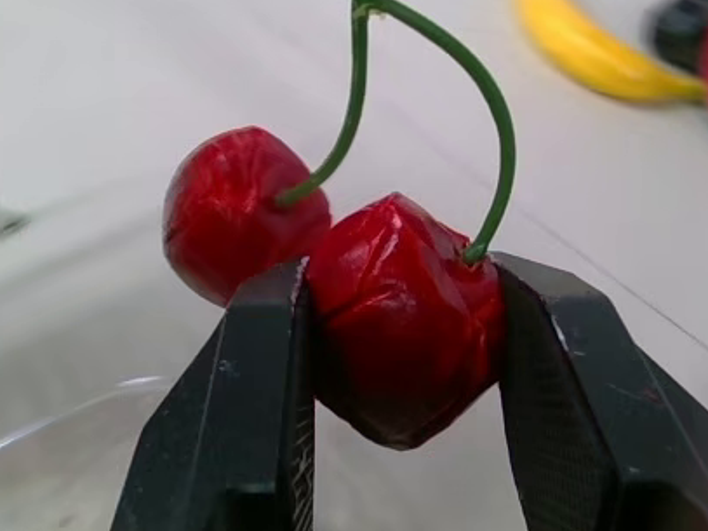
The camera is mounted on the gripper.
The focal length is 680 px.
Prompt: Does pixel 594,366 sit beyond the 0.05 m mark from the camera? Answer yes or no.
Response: Yes.

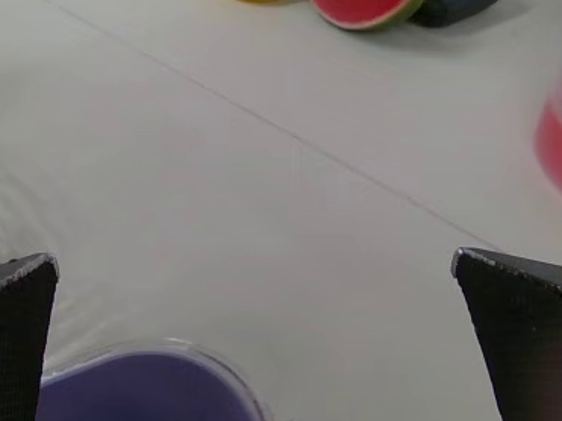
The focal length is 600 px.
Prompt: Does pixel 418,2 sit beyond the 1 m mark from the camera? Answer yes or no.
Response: No.

